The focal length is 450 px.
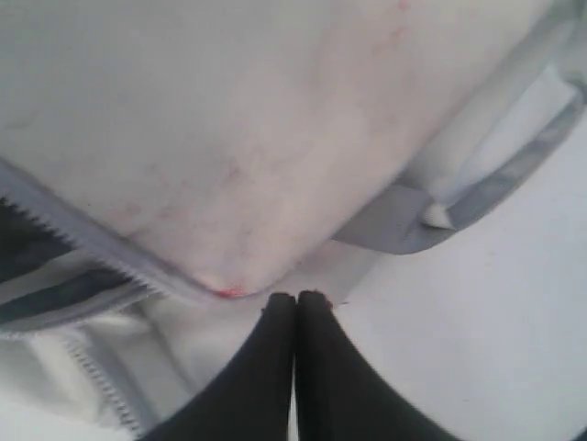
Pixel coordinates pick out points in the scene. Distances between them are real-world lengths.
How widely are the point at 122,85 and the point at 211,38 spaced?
0.04 metres

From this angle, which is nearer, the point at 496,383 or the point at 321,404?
the point at 321,404

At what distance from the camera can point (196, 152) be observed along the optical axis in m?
0.17

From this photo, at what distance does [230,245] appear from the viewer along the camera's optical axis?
0.19 m

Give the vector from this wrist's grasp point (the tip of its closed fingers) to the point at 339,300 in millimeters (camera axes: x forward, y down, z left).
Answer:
(168, 32, -29)

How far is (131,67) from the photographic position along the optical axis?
5.93 inches

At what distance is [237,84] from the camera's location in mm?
172

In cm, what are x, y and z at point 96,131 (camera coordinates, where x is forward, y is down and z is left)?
(14.8, -2.2, 6.4)

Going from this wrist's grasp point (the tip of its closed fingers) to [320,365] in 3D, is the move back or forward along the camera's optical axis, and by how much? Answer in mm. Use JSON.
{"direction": "back", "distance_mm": 38}

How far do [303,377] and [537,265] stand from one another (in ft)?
0.97

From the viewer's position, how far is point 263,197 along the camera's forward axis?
0.621ft

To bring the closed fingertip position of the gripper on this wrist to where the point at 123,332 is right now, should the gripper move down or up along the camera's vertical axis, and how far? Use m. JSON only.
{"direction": "down", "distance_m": 0.030}

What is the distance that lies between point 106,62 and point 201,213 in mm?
61

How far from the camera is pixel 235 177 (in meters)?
0.18

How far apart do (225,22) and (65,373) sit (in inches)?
6.63

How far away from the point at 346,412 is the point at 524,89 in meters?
0.30

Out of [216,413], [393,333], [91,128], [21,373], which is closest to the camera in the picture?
[216,413]

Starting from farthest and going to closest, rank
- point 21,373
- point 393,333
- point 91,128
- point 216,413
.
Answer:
point 393,333 → point 21,373 → point 91,128 → point 216,413

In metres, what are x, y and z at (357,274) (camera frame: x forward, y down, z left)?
(0.290, 0.047, -0.042)

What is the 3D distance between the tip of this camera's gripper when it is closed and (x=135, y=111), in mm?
89

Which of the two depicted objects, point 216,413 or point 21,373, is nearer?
point 216,413

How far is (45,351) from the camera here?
20.2 centimetres

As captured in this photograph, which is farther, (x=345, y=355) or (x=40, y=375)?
(x=40, y=375)

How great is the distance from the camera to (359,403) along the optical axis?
0.228 feet

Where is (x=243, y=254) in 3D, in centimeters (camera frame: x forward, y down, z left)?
(19.1, 2.3, 2.1)

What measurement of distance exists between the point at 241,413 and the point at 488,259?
0.29m

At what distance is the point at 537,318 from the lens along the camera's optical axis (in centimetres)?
33.6
